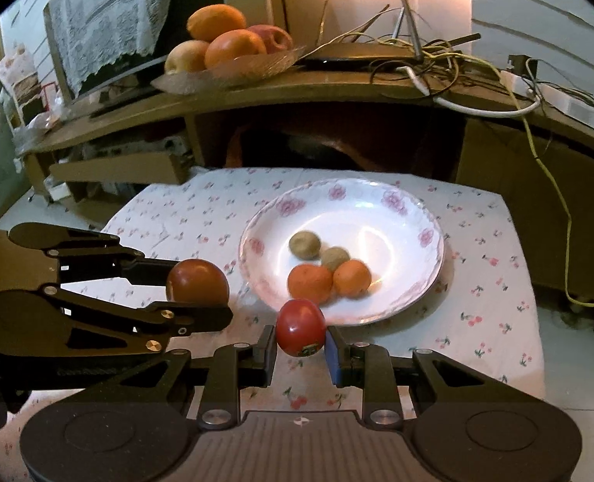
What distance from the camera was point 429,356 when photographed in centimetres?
8.1

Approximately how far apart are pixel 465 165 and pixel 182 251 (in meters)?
0.375

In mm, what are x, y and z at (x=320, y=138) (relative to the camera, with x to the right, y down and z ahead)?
(35, -155, 412)

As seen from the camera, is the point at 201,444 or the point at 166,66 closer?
the point at 201,444

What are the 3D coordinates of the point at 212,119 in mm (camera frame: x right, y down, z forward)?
(-145, -210, 447)

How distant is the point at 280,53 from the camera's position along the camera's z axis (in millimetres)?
313

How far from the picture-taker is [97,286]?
0.298 meters

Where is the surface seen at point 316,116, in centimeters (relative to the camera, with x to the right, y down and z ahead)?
(3.1, -20.6, 44.0)

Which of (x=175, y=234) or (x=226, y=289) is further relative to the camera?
(x=175, y=234)

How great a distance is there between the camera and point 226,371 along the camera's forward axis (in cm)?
7.7

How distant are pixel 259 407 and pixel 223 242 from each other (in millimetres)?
194

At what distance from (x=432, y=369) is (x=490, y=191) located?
35.4 cm

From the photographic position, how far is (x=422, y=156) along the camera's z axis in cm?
43.8

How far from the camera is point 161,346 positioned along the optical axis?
0.111 meters

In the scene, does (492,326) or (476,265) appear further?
(476,265)

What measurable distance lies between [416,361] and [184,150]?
49.9 centimetres

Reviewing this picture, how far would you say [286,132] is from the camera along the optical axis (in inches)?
17.40

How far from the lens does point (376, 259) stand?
0.258m

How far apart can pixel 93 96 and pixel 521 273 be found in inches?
55.64

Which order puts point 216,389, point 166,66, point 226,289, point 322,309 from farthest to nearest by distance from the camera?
point 166,66, point 322,309, point 226,289, point 216,389

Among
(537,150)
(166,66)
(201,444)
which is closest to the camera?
(201,444)

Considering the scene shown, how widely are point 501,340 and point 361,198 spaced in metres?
0.205

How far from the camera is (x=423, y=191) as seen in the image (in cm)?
33.0
